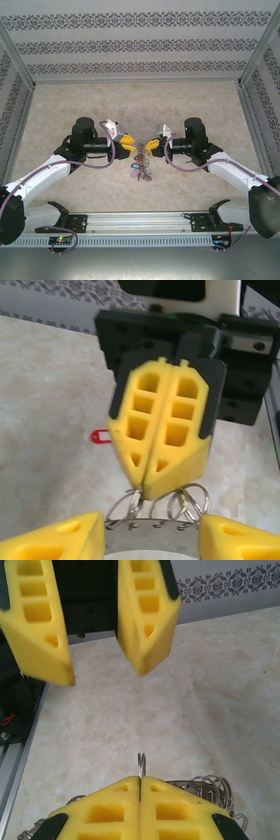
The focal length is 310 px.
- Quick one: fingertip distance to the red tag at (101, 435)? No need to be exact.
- The fingertips are 35 cm from the red tag at (101, 435).
